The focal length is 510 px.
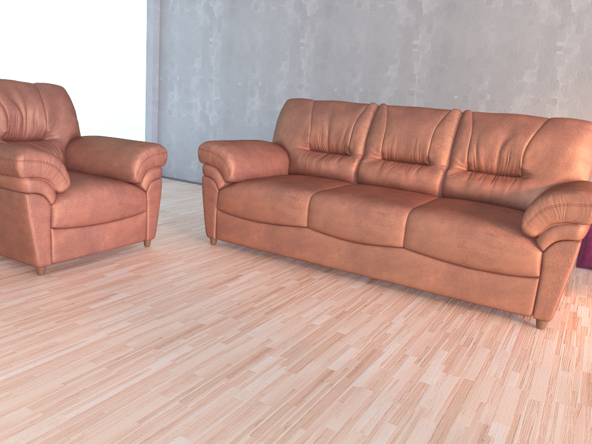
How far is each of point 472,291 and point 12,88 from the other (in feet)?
9.02

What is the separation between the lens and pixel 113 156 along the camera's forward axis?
117 inches

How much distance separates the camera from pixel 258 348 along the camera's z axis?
194 cm

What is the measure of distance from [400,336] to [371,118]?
1.72 metres

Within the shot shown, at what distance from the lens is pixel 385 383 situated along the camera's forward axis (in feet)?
5.81

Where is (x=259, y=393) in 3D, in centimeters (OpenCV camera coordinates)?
(-12, 55, 165)

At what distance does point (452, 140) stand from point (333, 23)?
191cm

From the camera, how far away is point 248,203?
3010mm

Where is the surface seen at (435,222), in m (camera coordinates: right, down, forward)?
(0.68, 0.00, 2.49)

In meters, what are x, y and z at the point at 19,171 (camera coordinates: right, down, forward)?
(-1.24, -0.23, 2.29)

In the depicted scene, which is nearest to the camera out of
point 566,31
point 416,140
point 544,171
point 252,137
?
point 544,171

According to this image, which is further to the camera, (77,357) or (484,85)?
(484,85)

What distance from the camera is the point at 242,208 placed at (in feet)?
9.98

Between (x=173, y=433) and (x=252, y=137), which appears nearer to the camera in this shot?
(x=173, y=433)

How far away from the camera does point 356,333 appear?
2.15 m

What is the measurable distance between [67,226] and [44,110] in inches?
35.6

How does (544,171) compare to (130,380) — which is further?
(544,171)

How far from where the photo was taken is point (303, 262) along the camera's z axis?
10.0ft

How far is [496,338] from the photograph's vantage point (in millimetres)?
2212

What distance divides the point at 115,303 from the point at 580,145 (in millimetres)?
2520

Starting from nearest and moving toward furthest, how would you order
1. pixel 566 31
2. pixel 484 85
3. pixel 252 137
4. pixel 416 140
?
pixel 416 140 → pixel 566 31 → pixel 484 85 → pixel 252 137

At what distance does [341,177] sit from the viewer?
3.36m

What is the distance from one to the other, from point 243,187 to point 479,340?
1559 mm
